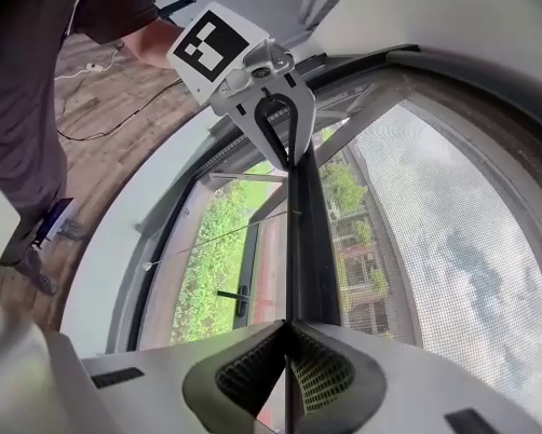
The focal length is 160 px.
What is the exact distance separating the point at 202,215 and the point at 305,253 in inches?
23.68

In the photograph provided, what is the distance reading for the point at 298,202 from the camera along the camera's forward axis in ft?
0.512

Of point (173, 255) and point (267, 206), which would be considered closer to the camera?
point (173, 255)

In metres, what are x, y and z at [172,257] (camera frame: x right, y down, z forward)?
(-0.312, 0.118, 0.463)

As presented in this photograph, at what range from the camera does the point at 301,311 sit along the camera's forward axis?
0.341 ft

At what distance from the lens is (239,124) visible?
191 millimetres

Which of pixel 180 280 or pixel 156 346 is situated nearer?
pixel 156 346

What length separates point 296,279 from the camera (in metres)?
0.117

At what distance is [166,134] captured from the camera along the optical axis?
1.602 meters

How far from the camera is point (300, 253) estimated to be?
5.04 inches

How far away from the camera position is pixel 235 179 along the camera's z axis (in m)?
0.644

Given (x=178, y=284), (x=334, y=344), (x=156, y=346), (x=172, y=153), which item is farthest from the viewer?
(x=172, y=153)

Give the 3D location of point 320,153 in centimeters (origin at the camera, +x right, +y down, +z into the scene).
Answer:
(15.5, -20.7, 50.3)

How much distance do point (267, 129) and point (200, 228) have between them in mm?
530

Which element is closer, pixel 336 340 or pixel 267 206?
pixel 336 340

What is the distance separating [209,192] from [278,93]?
61.2 cm

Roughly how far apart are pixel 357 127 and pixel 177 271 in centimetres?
68.9

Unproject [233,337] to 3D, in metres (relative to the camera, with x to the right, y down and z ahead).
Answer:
(-0.021, 0.063, 0.072)

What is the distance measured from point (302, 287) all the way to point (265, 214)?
64.9 centimetres

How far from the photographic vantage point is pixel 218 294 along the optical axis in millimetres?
537

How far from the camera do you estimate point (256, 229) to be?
761mm

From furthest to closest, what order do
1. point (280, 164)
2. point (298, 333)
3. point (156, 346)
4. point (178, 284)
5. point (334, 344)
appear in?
point (178, 284)
point (156, 346)
point (280, 164)
point (298, 333)
point (334, 344)

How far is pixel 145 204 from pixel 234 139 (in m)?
1.106
